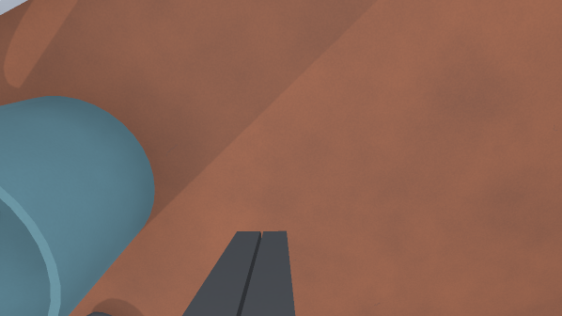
gripper-frame offset to the spot at (366, 279)?
=> 4.3 cm to the right; 6.0 cm down; 8.0 cm forward
What does the arm have to do, in the gripper's frame, to bring its fingertips to the spot at (201, 101)?
=> 3.5 cm to the left; 3.3 cm up; 7.6 cm forward
Check whether the end effector's approach axis comes within 3 cm of the spot at (146, 180). (Y/N)
=> N
Could you estimate how far the spot at (146, 180) is from the camera?
=> About 18.3 cm
